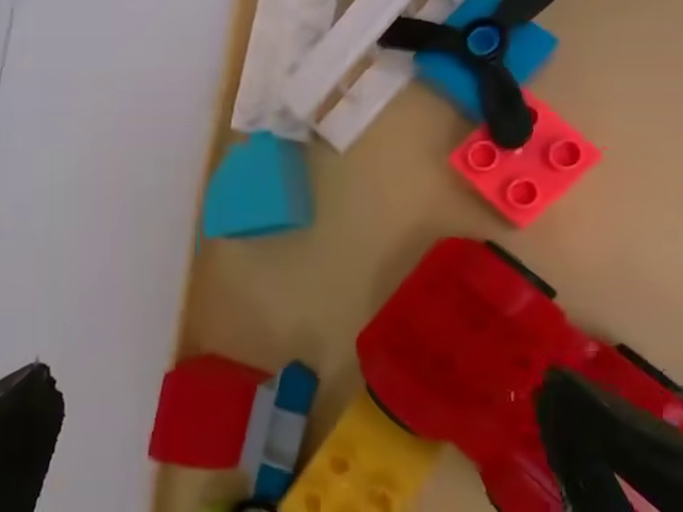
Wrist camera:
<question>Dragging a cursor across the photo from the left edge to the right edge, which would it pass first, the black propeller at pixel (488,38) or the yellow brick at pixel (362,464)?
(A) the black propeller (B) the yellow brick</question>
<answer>B</answer>
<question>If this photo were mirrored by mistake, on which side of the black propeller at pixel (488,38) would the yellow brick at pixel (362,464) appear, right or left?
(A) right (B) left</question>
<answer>A</answer>
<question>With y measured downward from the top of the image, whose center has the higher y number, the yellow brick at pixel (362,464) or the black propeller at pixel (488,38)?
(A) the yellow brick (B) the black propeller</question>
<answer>A</answer>
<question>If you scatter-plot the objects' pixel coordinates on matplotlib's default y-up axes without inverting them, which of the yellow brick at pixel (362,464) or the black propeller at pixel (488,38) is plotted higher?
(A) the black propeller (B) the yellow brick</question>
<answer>B</answer>
